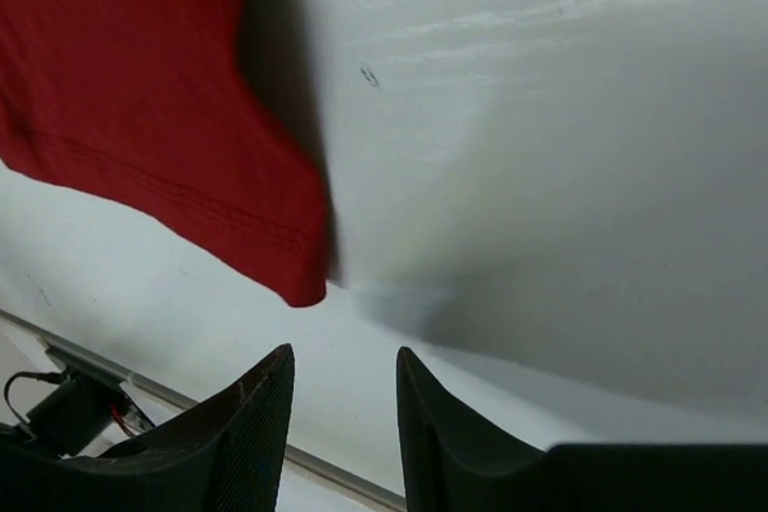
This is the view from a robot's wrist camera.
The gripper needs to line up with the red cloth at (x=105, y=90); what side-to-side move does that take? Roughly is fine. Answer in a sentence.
In the left-right direction, the red cloth at (x=105, y=90) is displaced from the claw by 0.08 meters to the left.
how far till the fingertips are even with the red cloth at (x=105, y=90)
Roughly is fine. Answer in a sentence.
Counting only the direction the gripper points, the red cloth at (x=105, y=90) is ahead of the jaw tips by 0.07 meters.
